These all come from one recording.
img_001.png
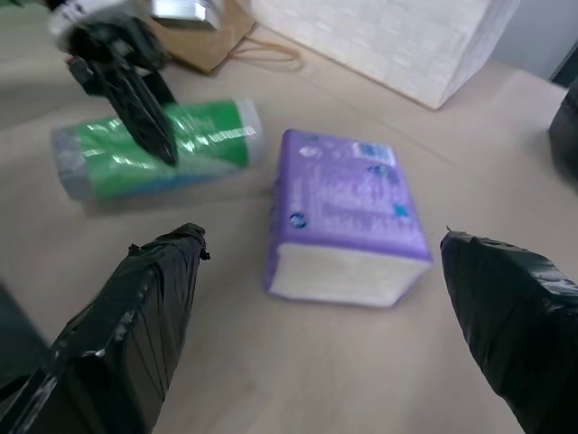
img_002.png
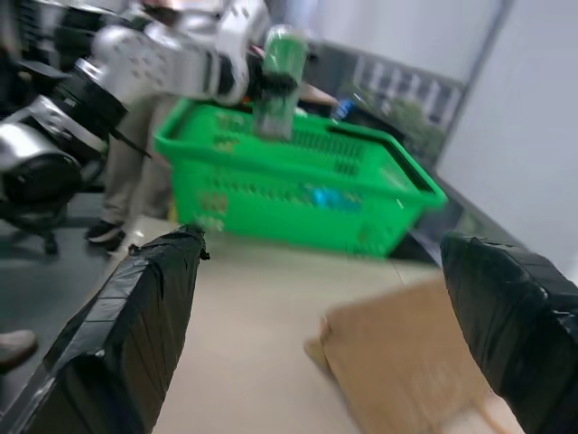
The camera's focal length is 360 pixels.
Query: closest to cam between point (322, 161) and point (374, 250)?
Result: Point (374, 250)
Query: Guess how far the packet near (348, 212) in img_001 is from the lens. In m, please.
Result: 0.218m
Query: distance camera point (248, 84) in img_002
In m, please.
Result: 0.429m
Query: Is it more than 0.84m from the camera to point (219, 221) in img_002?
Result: Nope
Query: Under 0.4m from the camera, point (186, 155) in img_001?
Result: Yep
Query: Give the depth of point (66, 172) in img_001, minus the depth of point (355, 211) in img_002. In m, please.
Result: -0.282m
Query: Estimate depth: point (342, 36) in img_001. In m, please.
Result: 0.466m
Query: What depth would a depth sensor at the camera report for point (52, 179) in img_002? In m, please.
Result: 0.305m
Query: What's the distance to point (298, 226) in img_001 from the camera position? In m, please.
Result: 0.203m
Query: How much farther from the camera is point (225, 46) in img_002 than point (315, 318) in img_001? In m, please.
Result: 0.177m
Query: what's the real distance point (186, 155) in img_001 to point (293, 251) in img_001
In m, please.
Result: 0.098m
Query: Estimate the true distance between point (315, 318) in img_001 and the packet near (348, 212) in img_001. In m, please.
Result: 0.068m
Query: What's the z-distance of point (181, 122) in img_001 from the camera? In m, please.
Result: 0.232m
